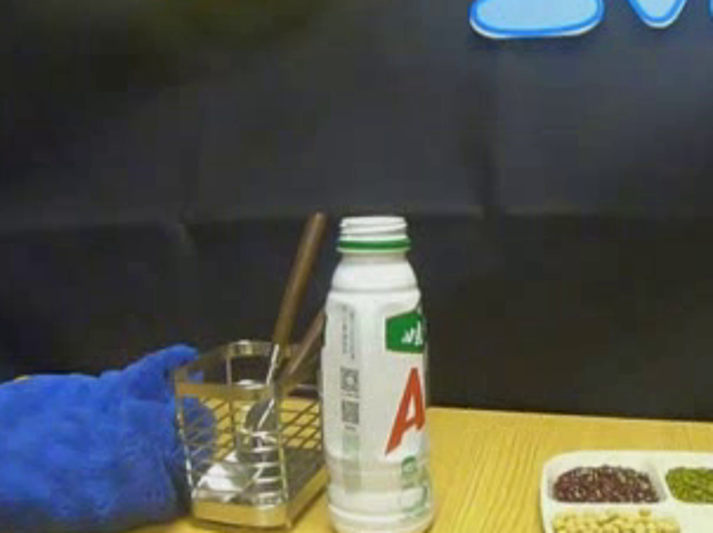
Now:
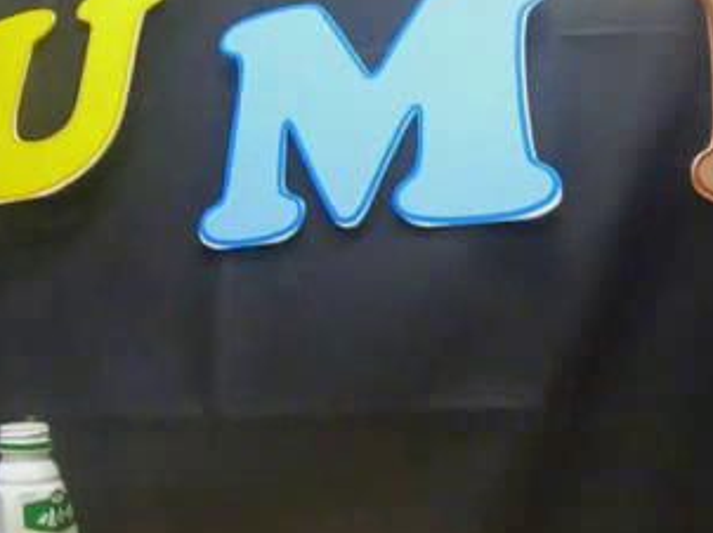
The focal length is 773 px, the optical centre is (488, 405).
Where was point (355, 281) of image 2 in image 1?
[661, 84]
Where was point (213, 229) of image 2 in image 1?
[489, 18]
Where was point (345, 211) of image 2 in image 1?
[655, 10]
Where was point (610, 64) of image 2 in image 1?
out of view
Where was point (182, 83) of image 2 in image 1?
out of view
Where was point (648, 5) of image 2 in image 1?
out of view
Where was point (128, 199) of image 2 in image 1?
out of view
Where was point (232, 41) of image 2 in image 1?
out of view
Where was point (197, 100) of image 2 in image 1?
out of view
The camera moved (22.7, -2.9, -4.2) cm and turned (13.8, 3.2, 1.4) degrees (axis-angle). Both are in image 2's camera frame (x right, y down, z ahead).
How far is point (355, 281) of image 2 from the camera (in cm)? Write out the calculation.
Same point in image 1: (661, 84)
Lens distortion: too large to triangulate
Depth by eye ≈ 68.7 cm
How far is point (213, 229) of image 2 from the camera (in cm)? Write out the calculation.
Same point in image 1: (489, 18)
Lens distortion: too large to triangulate
Depth by eye ≈ 69.7 cm
